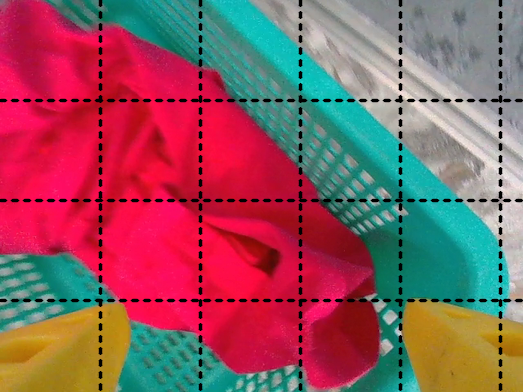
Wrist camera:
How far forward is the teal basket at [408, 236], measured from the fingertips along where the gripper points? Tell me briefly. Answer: Roughly 2.3 inches ahead of the tips.
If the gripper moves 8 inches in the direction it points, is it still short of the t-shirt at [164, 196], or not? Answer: No.
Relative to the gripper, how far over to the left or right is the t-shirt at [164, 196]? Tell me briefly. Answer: 2.1 inches to the left or so.
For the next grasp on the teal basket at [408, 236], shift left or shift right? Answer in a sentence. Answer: I'm going with right.
